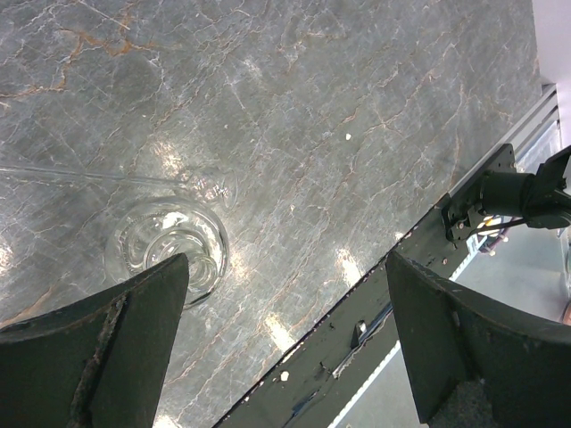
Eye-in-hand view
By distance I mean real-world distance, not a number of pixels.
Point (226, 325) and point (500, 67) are 538 millimeters apart.
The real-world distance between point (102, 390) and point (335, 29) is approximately 347 millimeters.
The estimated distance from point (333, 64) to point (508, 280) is 518 millimeters.
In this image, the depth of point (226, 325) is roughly 305 millimeters.
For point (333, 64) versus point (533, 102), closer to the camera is point (333, 64).
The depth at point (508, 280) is 618 millimeters.
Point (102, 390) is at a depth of 82 millimeters.
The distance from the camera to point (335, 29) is 335 millimeters.
